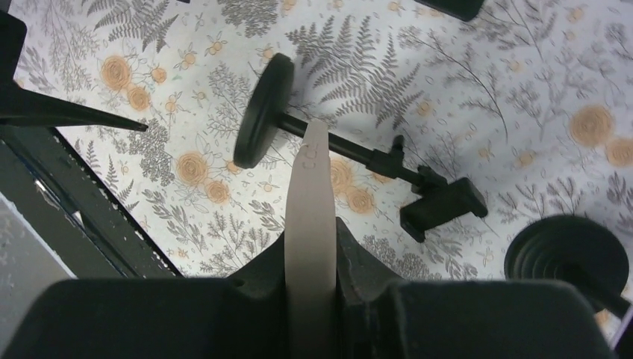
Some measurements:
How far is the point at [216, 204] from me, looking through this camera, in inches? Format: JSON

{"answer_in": 15.6}

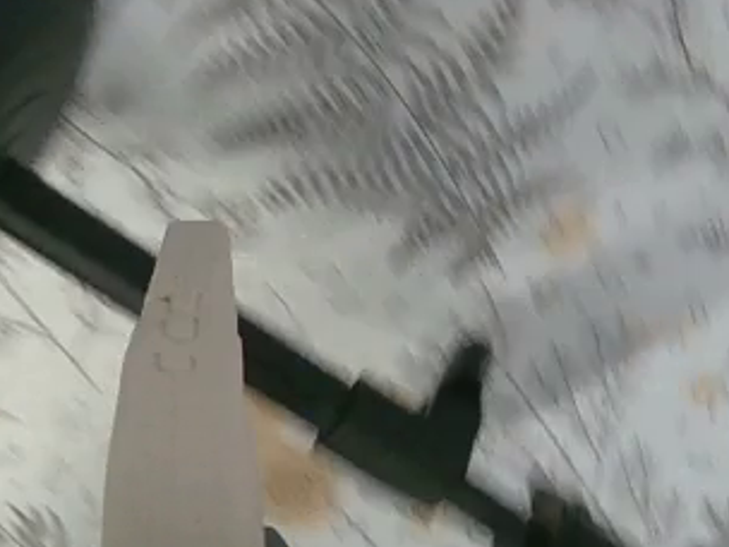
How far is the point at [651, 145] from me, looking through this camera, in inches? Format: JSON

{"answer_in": 12.8}

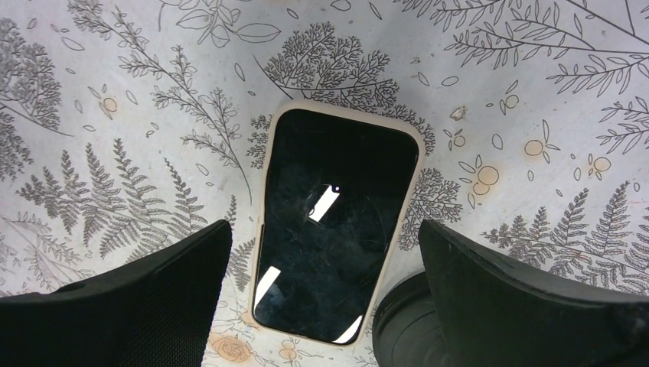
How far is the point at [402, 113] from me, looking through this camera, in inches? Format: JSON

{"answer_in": 6.3}

